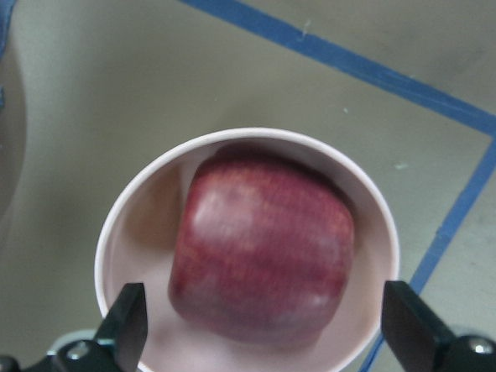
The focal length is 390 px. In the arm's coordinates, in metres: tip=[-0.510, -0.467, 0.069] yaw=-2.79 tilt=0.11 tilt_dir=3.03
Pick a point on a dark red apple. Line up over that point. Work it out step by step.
Dark red apple: at (263, 258)
Where the gripper would land: (262, 295)
Error right in the picture ≈ -0.001 m
Error up in the picture ≈ 0.023 m
Picture right, in the arm's axes = (cos(yaw), sin(yaw)) = (cos(-2.79), sin(-2.79)) = (-0.939, -0.344)
Picture up, in the arm's axes = (-sin(yaw), cos(yaw)) = (0.344, -0.939)
Move = error right × picture right + error up × picture up = -0.001 × (-0.939, -0.344) + 0.023 × (0.344, -0.939) = (0.009, -0.021) m
New position = tip + move = (-0.510, -0.467) + (0.009, -0.021) = (-0.501, -0.488) m
Distance to move = √(0.009² + (-0.021)²) = 0.023 m
Lined up before the move (within 0.02 m)? 0.023 ≥ 0.02, so no
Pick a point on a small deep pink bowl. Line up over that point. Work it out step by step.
Small deep pink bowl: at (207, 367)
Where the gripper would land: (262, 295)
Error right in the picture ≈ -0.024 m
Error up in the picture ≈ -0.041 m
Picture right, in the arm's axes = (cos(yaw), sin(yaw)) = (cos(-2.79), sin(-2.79)) = (-0.939, -0.344)
Picture up, in the arm's axes = (-sin(yaw), cos(yaw)) = (0.344, -0.939)
Move = error right × picture right + error up × picture up = -0.024 × (-0.939, -0.344) + (-0.041) × (0.344, -0.939) = (0.008, 0.047) m
New position = tip + move = (-0.510, -0.467) + (0.008, 0.047) = (-0.502, -0.420) m
Distance to move = √(0.008² + 0.047²) = 0.048 m
Lined up before the move (within 0.02 m)? 0.048 ≥ 0.02, so no
